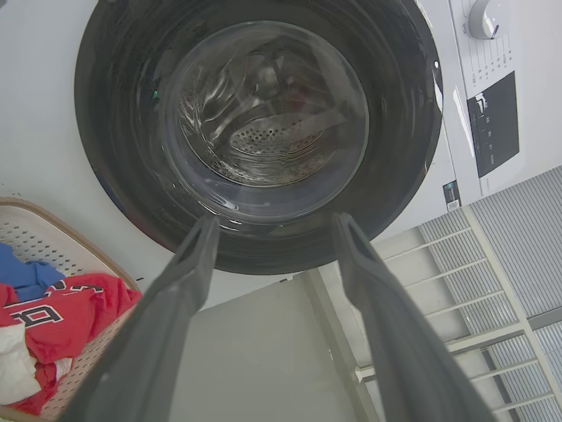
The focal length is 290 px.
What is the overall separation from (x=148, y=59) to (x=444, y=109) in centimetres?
41.8

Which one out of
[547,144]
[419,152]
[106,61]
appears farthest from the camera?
[547,144]

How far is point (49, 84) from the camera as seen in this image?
1.231 feet

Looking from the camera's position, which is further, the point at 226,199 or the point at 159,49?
the point at 226,199

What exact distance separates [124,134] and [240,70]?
184 mm

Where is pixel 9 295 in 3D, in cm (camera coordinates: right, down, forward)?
(-36.0, 11.2, 37.7)

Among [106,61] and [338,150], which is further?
[338,150]

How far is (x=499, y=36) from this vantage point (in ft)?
1.174

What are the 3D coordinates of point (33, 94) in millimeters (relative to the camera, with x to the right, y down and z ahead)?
(-339, -159, 382)

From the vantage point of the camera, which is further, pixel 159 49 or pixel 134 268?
pixel 134 268

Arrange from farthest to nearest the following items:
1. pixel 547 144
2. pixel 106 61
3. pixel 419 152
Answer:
1. pixel 547 144
2. pixel 419 152
3. pixel 106 61

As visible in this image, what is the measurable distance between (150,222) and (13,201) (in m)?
0.178

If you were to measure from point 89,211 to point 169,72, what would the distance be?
29.2cm

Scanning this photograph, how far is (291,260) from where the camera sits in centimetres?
51.3

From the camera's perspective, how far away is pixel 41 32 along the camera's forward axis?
338mm

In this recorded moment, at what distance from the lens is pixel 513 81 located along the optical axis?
41.6 centimetres

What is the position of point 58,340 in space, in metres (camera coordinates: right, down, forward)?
(-0.308, 0.180, 0.398)

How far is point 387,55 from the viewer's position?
1.103ft

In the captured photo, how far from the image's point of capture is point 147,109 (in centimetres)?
39.3

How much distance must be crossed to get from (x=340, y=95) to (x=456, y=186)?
27.8 cm

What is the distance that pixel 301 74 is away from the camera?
40.1 centimetres

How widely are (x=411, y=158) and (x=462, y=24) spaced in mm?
185

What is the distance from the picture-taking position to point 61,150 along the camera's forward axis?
0.433 metres
